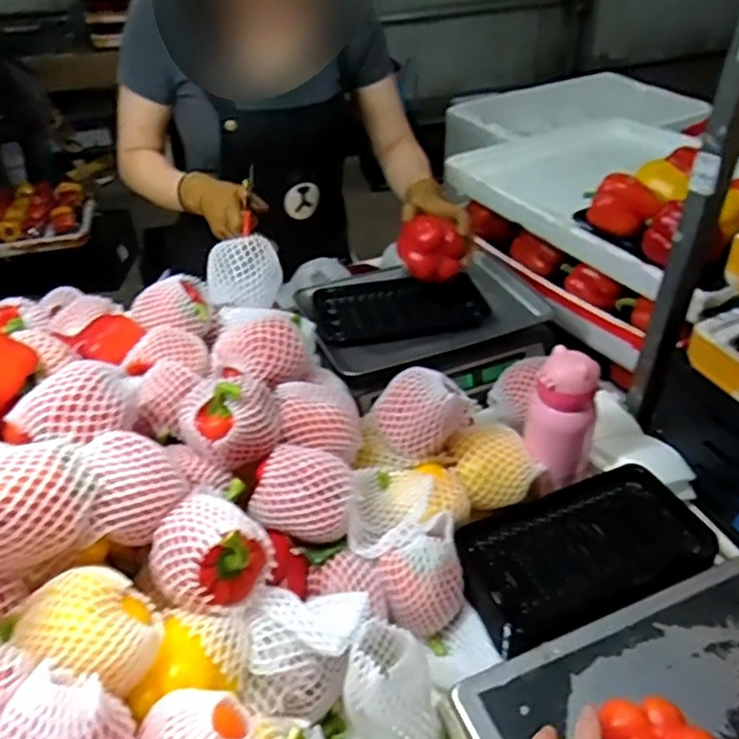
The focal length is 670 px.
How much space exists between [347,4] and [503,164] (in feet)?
1.235

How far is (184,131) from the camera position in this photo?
1.082 metres

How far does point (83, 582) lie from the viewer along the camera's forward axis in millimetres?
507

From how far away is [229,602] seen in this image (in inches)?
22.45

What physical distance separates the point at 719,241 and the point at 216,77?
731 millimetres

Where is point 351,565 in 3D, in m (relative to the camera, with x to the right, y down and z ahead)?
(-0.018, 0.195, 0.663)

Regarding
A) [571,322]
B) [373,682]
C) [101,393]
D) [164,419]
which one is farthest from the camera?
[571,322]

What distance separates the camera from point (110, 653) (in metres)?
0.478

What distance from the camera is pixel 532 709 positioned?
523 millimetres

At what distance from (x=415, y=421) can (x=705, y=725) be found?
0.378 meters

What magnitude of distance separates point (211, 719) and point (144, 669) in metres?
0.084

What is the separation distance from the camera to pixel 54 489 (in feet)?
1.734

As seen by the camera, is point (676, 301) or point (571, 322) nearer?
point (676, 301)

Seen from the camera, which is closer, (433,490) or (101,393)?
(101,393)

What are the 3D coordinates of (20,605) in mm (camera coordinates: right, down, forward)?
(-277, 187, 528)

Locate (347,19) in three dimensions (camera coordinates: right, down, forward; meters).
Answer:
(-0.033, -0.530, 1.008)

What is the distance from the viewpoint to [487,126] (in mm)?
1446

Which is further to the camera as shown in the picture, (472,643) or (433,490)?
(433,490)

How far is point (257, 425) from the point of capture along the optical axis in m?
0.665

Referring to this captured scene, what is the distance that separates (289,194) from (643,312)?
0.576 meters

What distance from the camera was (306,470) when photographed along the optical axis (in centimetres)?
66.2

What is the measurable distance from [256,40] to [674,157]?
665 mm

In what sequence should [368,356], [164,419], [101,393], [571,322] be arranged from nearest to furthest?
1. [101,393]
2. [164,419]
3. [368,356]
4. [571,322]
